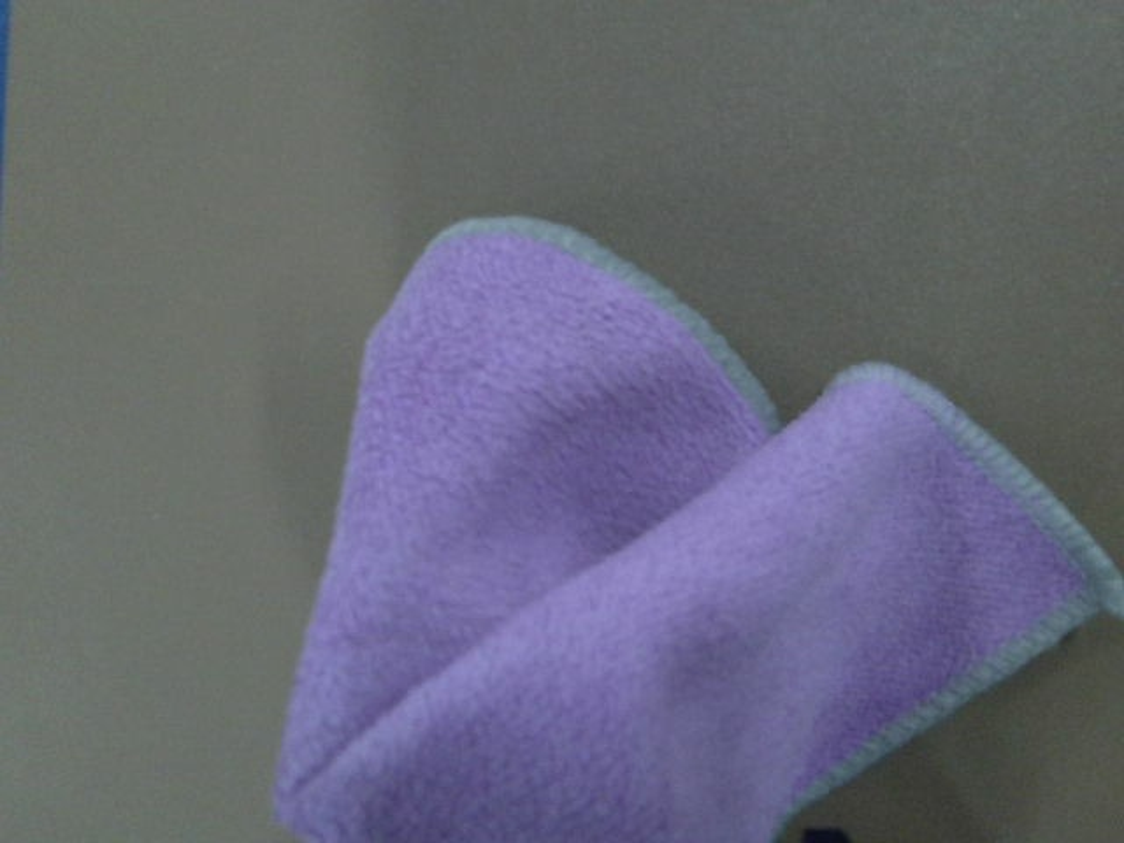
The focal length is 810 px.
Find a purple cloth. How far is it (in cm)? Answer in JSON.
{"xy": [622, 615], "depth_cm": 13.5}
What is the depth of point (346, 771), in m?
0.131
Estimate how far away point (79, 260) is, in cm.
19.6
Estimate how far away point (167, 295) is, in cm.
19.2
